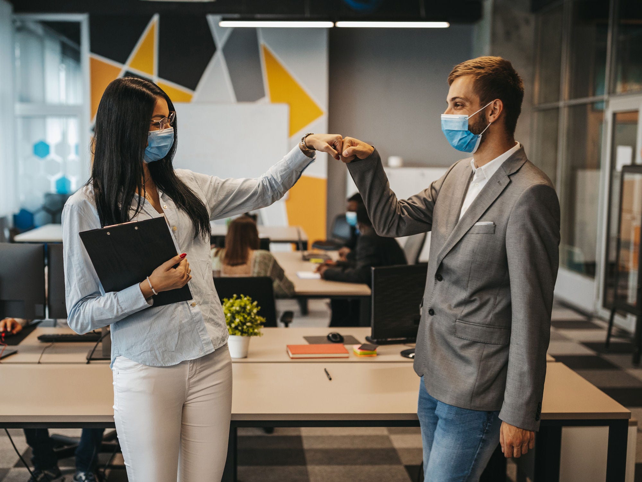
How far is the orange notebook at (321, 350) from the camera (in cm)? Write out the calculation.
Opposite edges: (287, 351), (348, 350)
True span ≈ 26.9 cm
Span in pixels = sqrt((348 - 287)^2 + (351 - 350)^2) = 61 px
Focal length ≈ 580 px
Distance from the camera = focal length * true span / span in pixels = 580 * 26.9 / 61 = 255.8 cm
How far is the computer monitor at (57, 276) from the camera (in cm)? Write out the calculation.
Opposite edges: (53, 244), (57, 318)
True span ≈ 32.8 cm
Span in pixels = sqrt((57 - 53)^2 + (318 - 244)^2) = 74 px
Distance from the camera = focal length * true span / span in pixels = 580 * 32.8 / 74 = 257.1 cm
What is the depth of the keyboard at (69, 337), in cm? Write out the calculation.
Opposite edges: (37, 337), (101, 336)
True span ≈ 29.8 cm
Span in pixels = sqrt((101 - 37)^2 + (337 - 336)^2) = 64 px
Distance from the camera = focal length * true span / span in pixels = 580 * 29.8 / 64 = 270.1 cm
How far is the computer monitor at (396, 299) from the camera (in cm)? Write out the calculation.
Opposite edges: (399, 265), (393, 343)
True span ≈ 35.9 cm
Span in pixels = sqrt((399 - 393)^2 + (343 - 265)^2) = 78 px
Distance from the camera = focal length * true span / span in pixels = 580 * 35.9 / 78 = 266.9 cm
